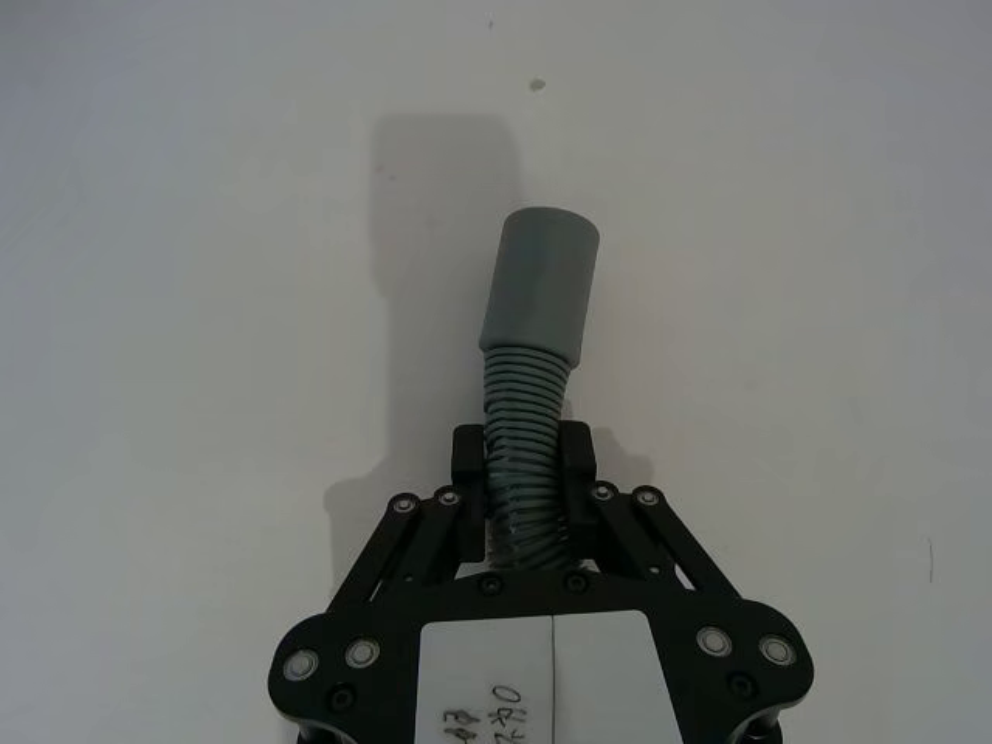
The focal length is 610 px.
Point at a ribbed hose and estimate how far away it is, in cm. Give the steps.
Pixel: (524, 378)
Edge pixels: (487, 457), (557, 457)
Size in pixels = 557 - 487 = 70 px
Physical size ≈ 1.9 cm
Depth = focal length × physical size / size in pixels = 610 × 1.9 / 70 = 16.6 cm
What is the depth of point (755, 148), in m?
0.216
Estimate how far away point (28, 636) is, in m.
0.167
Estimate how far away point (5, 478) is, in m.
0.175
